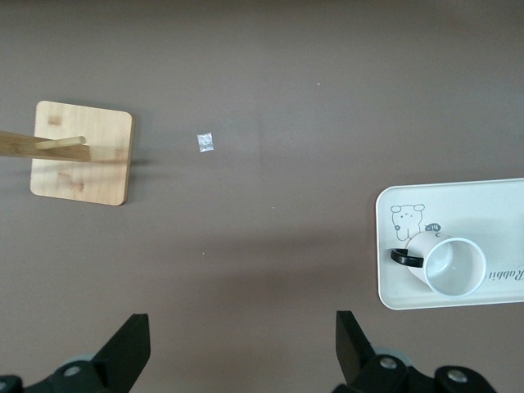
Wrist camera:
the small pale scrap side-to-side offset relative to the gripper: 9.0 cm left
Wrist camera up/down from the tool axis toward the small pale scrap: up
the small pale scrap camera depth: 54.4 cm
